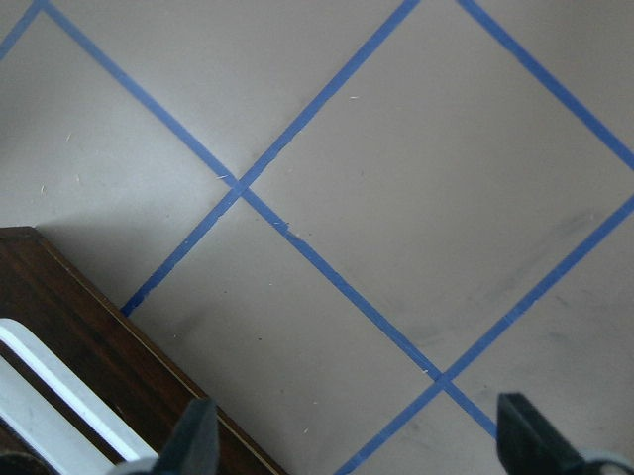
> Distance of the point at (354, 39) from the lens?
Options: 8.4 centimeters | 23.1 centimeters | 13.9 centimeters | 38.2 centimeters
38.2 centimeters
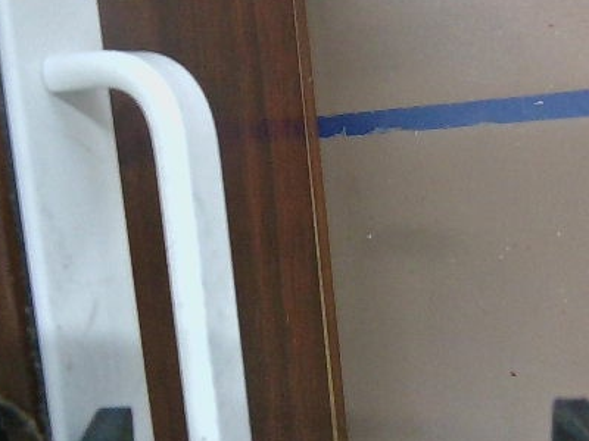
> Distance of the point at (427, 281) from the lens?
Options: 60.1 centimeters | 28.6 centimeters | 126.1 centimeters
28.6 centimeters
